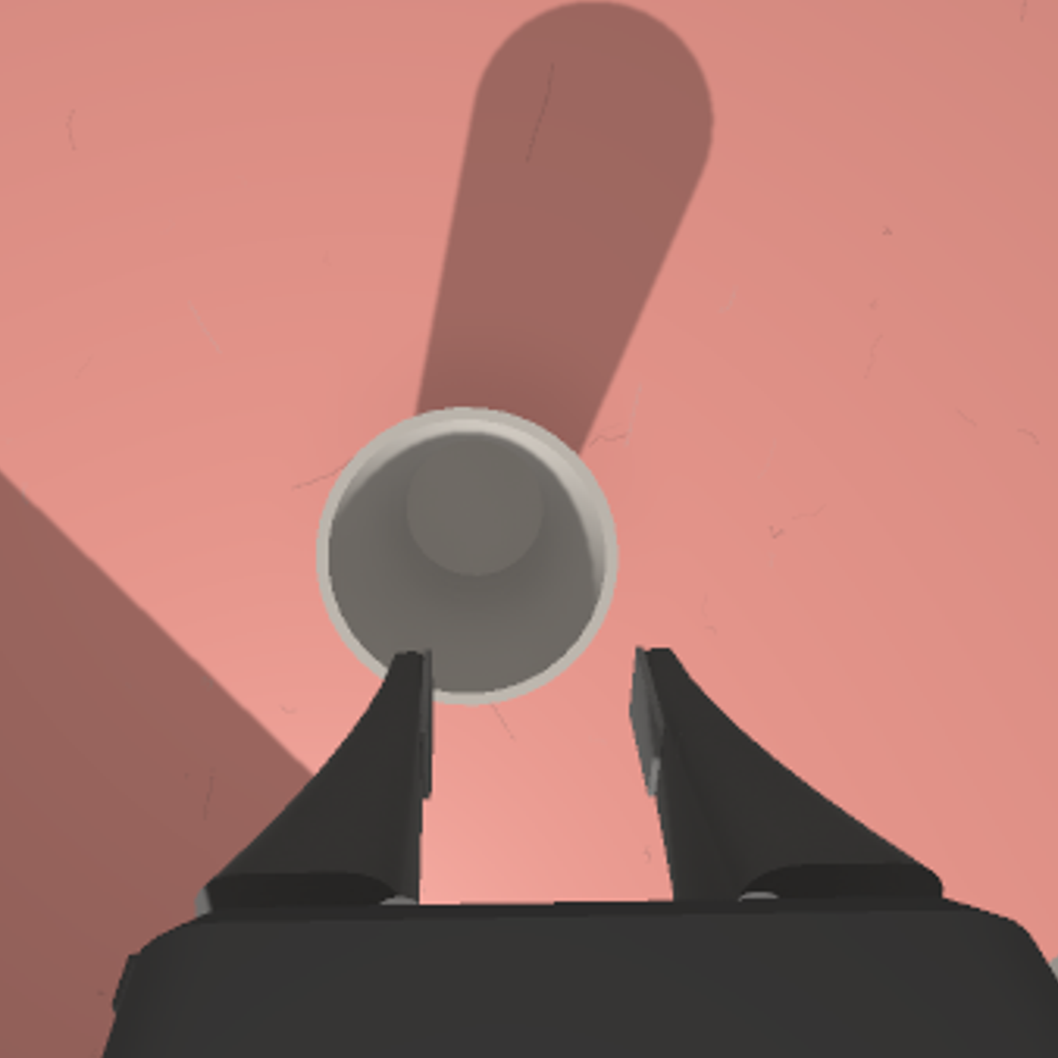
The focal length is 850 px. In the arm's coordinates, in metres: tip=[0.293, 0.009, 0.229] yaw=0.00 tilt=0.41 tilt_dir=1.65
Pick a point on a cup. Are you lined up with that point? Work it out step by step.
Cup: at (467, 552)
Where the gripper would land: (513, 520)
Gap right in the picture ≈ -0.015 m
Gap up in the picture ≈ -0.011 m
Picture right, in the arm's axes = (cos(yaw), sin(yaw)) = (cos(0.00), sin(0.00)) = (1.000, 0.000)
Picture up, in the arm's axes = (-sin(yaw), cos(yaw)) = (0.000, 1.000)
Move = gap right × picture right + gap up × picture up = -0.015 × (1.000, 0.000) + (-0.011) × (0.000, 1.000) = (-0.015, -0.011) m
Target = tip + move = (0.293, 0.009) + (-0.015, -0.011) = (0.278, -0.002) m
Length of the move = √((-0.015)² + (-0.011)²) = 0.019 m
Lined up (within 0.02 m)? 0.019 < 0.02, so yes
